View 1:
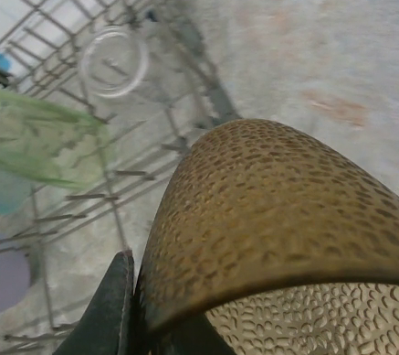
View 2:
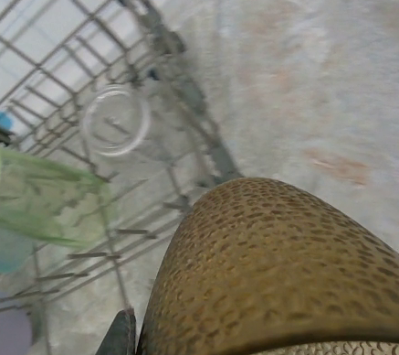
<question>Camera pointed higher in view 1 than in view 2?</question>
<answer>No.</answer>
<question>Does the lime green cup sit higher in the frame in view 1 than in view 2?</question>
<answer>Yes.</answer>
